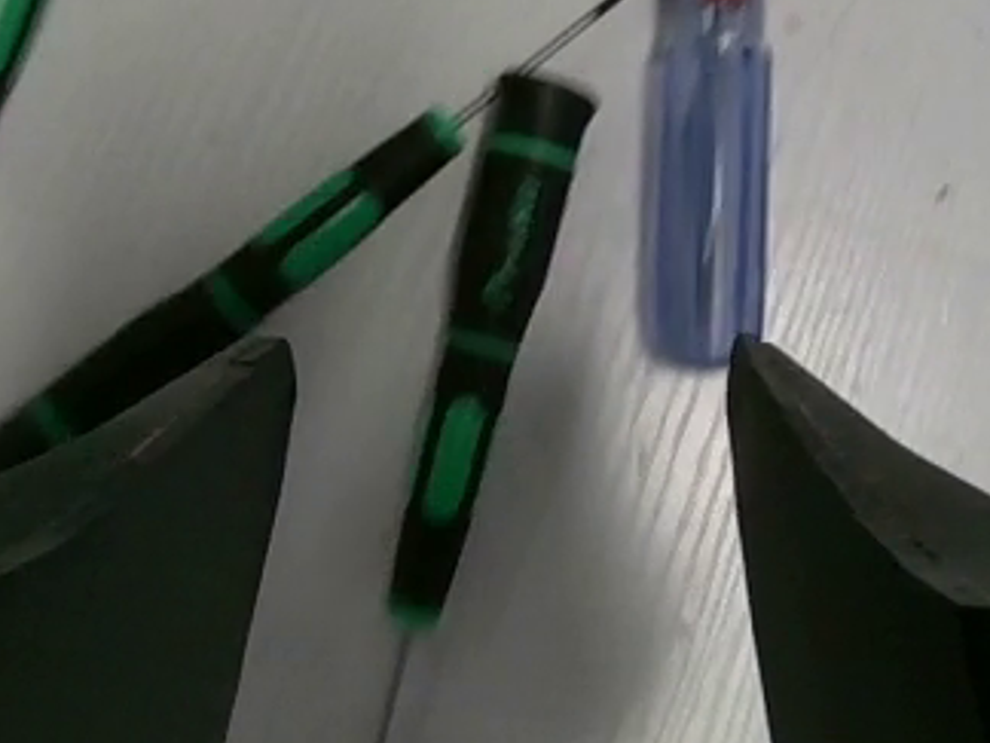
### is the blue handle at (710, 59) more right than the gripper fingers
Yep

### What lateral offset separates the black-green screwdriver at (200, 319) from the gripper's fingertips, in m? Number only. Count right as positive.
-0.055

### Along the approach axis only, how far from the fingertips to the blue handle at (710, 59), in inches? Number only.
3.2

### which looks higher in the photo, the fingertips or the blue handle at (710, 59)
The blue handle at (710, 59)

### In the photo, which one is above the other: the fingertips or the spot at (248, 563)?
The fingertips

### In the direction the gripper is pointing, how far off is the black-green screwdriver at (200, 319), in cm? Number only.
3.7

